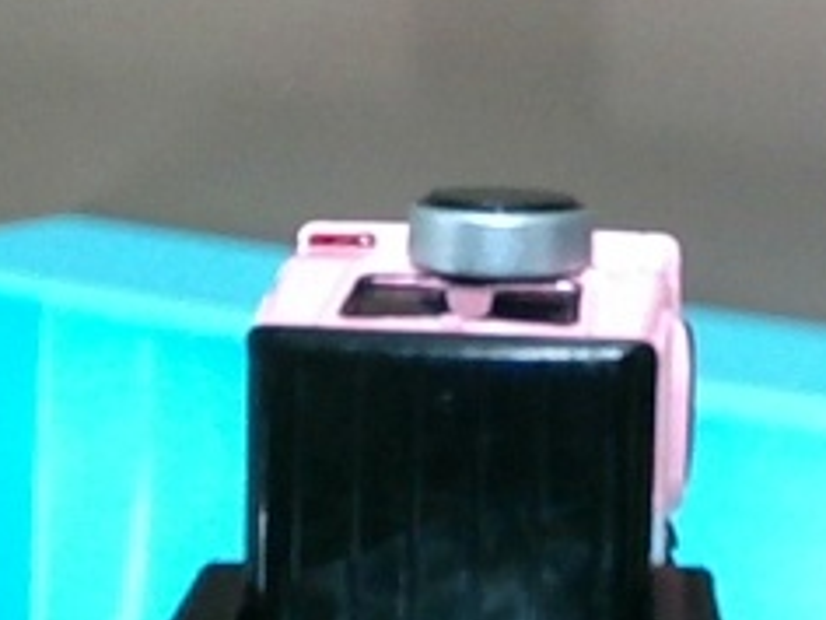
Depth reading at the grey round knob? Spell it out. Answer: Sixteen centimetres
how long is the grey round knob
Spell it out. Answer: Two centimetres
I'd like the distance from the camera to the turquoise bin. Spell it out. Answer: Forty-four centimetres
